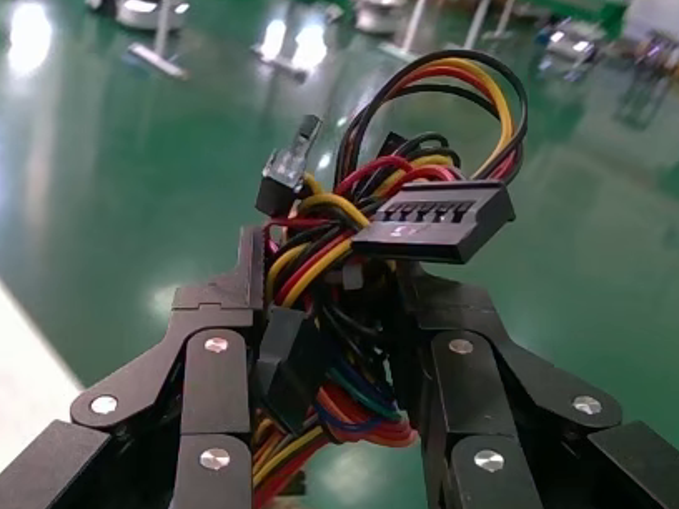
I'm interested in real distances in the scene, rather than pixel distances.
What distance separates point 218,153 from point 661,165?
3004 mm

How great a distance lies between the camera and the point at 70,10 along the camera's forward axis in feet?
13.968

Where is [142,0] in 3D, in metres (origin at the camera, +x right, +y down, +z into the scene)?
(-1.151, -1.476, 4.105)

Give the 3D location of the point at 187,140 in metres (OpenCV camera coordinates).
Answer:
(-0.668, -0.496, 3.108)

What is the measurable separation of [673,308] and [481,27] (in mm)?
4349

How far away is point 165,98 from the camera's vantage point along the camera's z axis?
3473 millimetres

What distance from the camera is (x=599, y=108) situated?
5518mm

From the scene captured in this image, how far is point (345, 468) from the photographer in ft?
5.813

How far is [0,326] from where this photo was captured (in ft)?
2.793

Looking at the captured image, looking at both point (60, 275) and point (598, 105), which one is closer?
point (60, 275)

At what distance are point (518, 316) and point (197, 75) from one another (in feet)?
7.150

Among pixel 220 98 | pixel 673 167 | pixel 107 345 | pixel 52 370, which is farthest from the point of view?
pixel 673 167

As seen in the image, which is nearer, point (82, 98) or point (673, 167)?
point (82, 98)

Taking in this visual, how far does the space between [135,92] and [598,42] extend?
463.0 centimetres

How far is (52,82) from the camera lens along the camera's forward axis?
3283 mm

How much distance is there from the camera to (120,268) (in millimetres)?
2196

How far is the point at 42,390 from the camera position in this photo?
79.3cm

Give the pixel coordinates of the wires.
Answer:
(341, 252)
